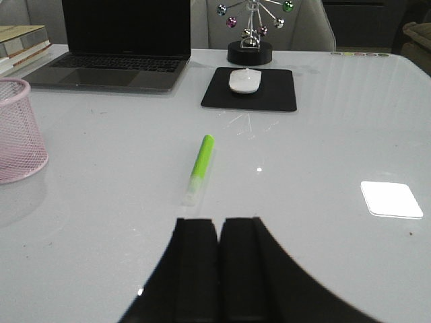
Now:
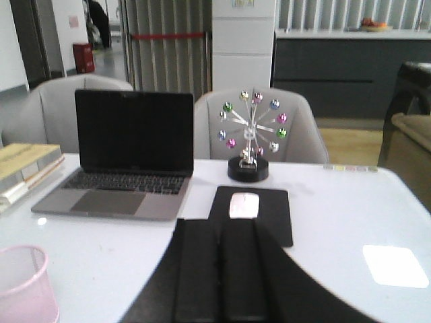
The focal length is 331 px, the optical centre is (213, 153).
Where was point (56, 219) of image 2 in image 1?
[45, 90]
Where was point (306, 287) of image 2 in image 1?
on the gripper
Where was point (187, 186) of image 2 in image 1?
[184, 66]
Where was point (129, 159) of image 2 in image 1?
[121, 42]
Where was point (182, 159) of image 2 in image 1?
[178, 44]
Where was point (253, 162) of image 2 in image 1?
[255, 42]
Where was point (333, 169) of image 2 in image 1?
[341, 55]
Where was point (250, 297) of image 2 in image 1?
on the gripper
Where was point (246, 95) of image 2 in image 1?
out of view
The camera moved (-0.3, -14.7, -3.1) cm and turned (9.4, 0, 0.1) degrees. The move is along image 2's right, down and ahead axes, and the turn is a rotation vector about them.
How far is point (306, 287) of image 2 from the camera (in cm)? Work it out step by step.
Same point in image 1: it moves with the camera, so can't triangulate
Depth by eye ≈ 7.9 cm
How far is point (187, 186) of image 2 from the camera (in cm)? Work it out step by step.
Same point in image 1: (184, 66)
Lens distortion: small
Without the rotation = (184, 66) rotated by (-9.4, 0, -0.1) degrees = (185, 122)
Shift in y = 122 - 186 = -64 px
Pixels from centre = 122 - 153 = -31 px
Depth = (focal length · move down - pixels from centre · move ahead) / shift = (331 · (-14.7) - (-31) · (-3.1)) / (-64) = (-4865.7 - 96.1) / (-64) = -4961.8 / (-64) = 77.5 cm
